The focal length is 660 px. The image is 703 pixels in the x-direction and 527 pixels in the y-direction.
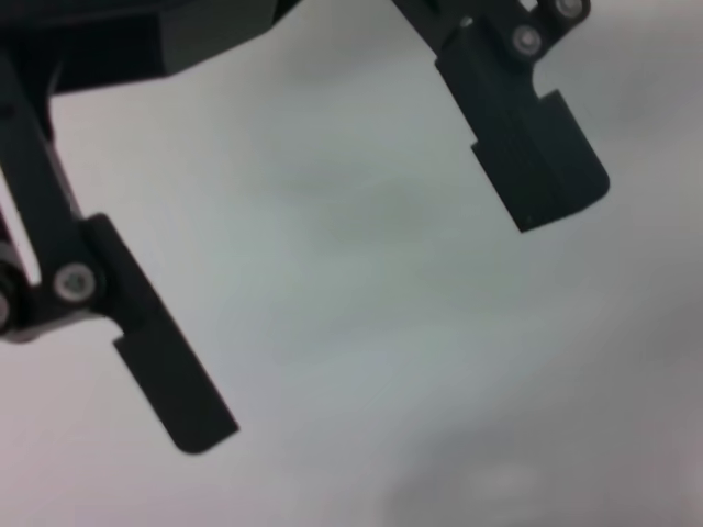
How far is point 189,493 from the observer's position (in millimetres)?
195

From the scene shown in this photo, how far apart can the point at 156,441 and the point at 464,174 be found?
130 mm

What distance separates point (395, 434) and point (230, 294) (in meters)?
0.069

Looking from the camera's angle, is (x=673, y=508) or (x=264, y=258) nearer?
(x=673, y=508)

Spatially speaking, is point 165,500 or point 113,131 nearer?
point 165,500

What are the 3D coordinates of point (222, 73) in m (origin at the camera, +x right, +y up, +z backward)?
(-0.050, 0.072, -0.246)

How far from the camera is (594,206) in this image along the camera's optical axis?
219 mm

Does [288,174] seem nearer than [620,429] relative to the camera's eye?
No

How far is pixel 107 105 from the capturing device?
0.800 ft

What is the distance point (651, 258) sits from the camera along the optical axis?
21.2 cm

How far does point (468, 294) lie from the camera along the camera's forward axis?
0.211 meters

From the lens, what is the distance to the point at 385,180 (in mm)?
227

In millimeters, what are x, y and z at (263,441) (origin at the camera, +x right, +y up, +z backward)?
(-28, -52, -199)

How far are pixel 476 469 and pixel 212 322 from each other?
0.092 meters

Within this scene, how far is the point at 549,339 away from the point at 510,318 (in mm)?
13

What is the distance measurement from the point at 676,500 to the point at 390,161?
0.440 ft

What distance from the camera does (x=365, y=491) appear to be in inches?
7.57

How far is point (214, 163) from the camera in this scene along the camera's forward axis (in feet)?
0.765

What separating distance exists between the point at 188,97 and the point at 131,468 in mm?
129

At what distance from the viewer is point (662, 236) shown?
0.702 ft

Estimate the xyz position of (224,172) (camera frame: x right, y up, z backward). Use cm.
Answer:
(-4.6, 3.3, -23.2)
